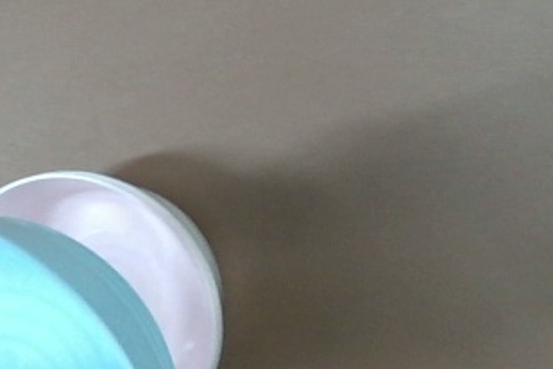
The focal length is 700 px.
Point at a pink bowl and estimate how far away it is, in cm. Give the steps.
Location: (119, 233)
Endpoints: (38, 174), (220, 346)
Apparent span = sqrt((220 - 38)^2 + (346 - 174)^2) = 250 px
Actual span: about 10.5 cm
Distance = focal length * actual span / apparent span = 700 * 10.5 / 250 = 29.4 cm
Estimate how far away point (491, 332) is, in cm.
28.2
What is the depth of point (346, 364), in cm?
30.0
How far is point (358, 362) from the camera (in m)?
0.298
